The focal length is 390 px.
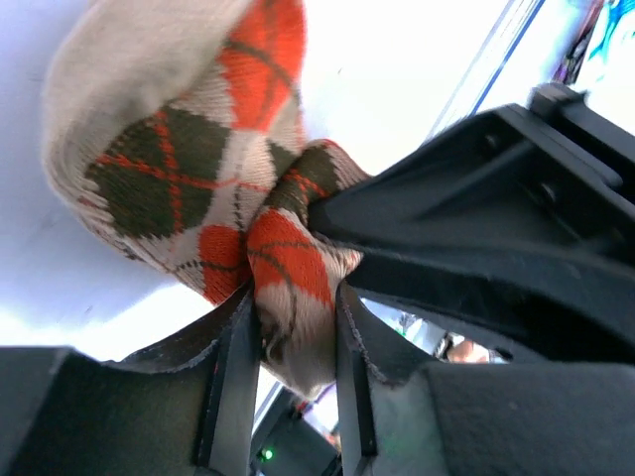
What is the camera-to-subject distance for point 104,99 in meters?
0.085

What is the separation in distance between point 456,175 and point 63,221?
0.124m

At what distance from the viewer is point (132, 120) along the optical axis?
0.304 feet

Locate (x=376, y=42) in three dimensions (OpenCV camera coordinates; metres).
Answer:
(0.027, -0.087, 0.170)

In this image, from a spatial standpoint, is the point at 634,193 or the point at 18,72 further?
the point at 634,193

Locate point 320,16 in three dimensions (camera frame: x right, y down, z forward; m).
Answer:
(0.002, -0.077, 0.132)

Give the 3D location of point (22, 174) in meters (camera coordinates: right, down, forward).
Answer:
(-0.063, -0.014, 0.083)

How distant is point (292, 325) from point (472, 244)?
0.195 ft

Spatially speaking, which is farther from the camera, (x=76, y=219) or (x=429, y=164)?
(x=429, y=164)

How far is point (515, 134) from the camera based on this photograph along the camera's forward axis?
130 millimetres

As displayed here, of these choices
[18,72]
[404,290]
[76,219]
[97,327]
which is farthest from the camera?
[404,290]

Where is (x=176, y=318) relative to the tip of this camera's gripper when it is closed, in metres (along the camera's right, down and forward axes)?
(-0.052, 0.015, 0.011)

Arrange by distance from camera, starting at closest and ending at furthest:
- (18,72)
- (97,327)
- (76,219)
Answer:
1. (18,72)
2. (76,219)
3. (97,327)

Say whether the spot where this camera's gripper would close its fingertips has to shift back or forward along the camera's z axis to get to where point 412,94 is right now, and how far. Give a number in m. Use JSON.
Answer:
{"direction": "forward", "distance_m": 0.085}

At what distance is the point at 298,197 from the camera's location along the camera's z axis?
0.135m

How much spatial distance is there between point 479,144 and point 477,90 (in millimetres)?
242

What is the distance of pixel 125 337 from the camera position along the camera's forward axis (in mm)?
140

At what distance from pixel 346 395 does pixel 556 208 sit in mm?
87

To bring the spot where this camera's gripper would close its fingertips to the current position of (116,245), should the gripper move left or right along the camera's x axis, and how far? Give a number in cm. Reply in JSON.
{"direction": "left", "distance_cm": 5.2}

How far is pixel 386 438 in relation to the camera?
0.057 metres

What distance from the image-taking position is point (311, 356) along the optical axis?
123 mm

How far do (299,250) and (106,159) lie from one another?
0.195 ft

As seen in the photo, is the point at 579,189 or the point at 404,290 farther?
the point at 404,290

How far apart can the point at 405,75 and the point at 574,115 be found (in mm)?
105

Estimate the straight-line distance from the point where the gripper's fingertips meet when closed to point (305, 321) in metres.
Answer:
0.030

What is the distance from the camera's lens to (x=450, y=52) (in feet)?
0.818

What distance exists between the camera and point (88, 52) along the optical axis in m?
0.081
